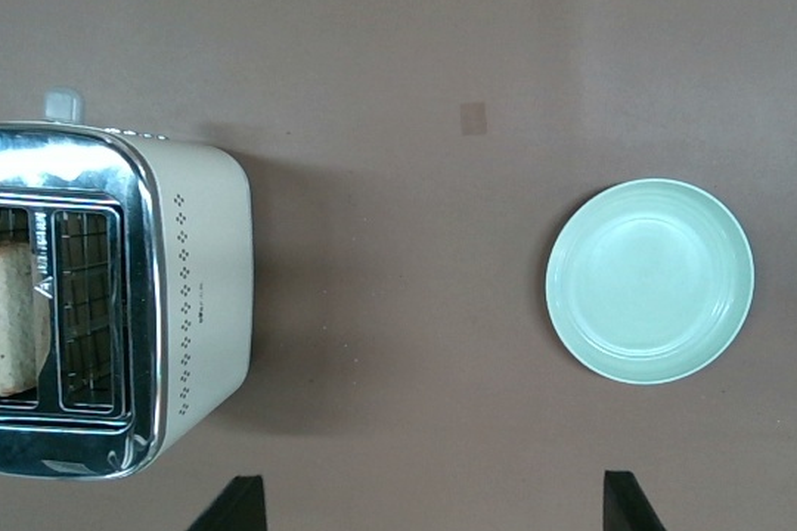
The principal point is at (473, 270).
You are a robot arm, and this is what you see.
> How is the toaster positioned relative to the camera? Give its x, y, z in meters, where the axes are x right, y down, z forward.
-0.212, 0.019, 0.421
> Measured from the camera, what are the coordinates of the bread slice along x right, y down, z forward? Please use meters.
-0.313, 0.031, 0.388
